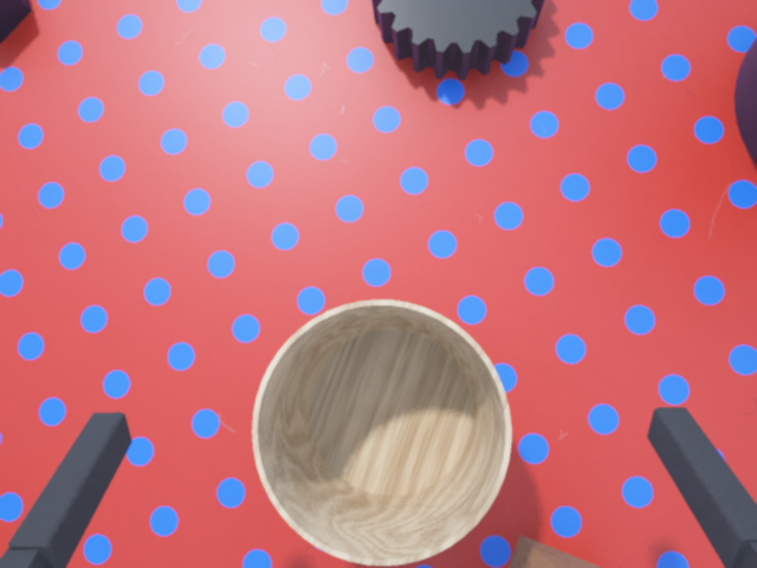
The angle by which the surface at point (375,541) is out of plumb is 2 degrees.
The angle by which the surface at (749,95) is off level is 81 degrees.
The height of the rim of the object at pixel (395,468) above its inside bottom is 4 cm.
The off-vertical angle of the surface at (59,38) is 90 degrees.
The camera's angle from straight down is 8 degrees.
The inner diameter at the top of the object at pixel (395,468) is 5 cm.
